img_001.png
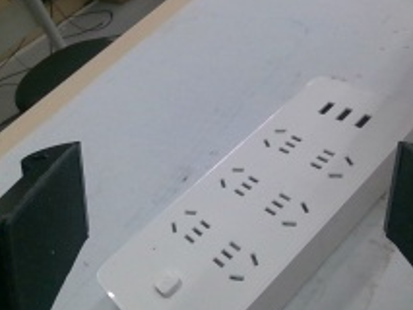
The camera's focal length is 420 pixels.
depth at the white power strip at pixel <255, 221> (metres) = 0.239
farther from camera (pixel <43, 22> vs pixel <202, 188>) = pixel <43, 22>
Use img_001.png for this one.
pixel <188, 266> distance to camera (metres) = 0.229
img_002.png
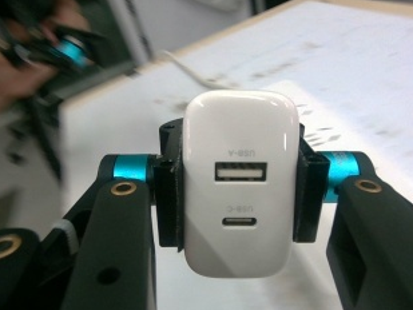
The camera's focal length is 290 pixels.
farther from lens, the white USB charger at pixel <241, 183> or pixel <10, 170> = pixel <10, 170>
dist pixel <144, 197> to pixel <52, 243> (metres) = 0.022
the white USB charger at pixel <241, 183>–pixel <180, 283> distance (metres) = 0.152
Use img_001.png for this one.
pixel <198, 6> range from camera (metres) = 0.552
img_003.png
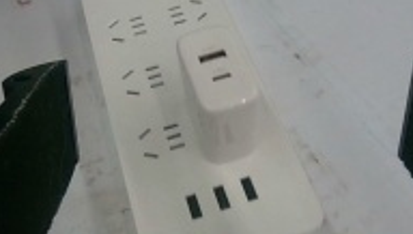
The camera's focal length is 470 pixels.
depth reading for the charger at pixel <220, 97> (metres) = 0.199
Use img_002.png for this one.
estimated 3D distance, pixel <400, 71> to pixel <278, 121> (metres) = 0.317
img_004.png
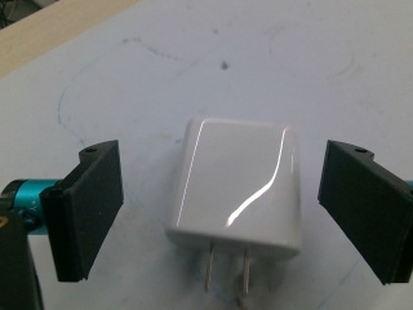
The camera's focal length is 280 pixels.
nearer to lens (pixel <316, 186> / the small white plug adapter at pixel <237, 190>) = small white plug adapter at pixel <237, 190>
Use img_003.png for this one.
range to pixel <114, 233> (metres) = 0.249
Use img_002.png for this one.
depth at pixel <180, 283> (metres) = 0.205
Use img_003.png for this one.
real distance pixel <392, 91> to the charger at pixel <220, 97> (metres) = 0.140
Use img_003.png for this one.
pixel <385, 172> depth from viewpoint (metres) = 0.259
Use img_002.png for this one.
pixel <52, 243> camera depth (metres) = 0.063
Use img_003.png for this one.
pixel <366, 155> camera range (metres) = 0.265
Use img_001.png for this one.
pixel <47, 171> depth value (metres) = 0.087
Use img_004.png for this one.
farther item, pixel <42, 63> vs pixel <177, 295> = pixel <42, 63>
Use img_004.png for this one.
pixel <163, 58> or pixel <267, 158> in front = pixel <267, 158>
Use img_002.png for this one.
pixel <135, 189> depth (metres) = 0.072
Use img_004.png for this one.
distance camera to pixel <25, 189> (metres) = 0.075
